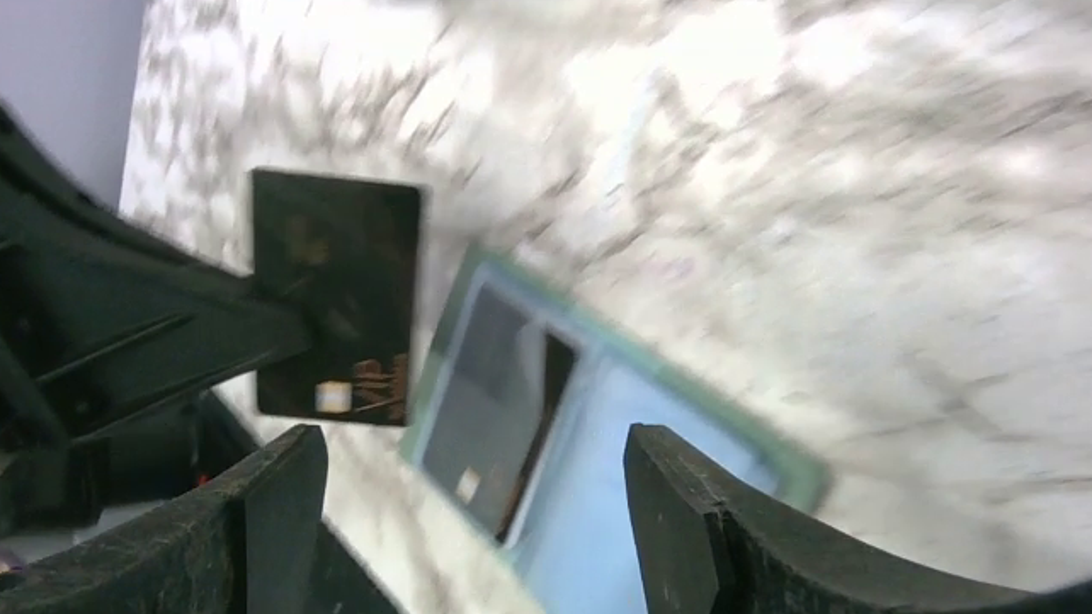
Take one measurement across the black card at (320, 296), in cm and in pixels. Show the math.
Real size ~ 4.9 cm
Opposite edges: (259, 291), (413, 305)
Apparent size = sqrt((413 - 259)**2 + (305 - 291)**2) = 155 px
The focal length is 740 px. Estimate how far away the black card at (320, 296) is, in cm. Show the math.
Depth = focal length * real size / apparent size = 740 * 4.9 / 155 = 23.4 cm
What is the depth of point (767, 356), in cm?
20.8
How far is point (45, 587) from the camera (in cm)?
6.9
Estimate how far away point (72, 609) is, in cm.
6.1
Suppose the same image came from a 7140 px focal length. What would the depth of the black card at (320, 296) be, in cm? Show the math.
Depth = focal length * real size / apparent size = 7140 * 4.9 / 155 = 225.7 cm
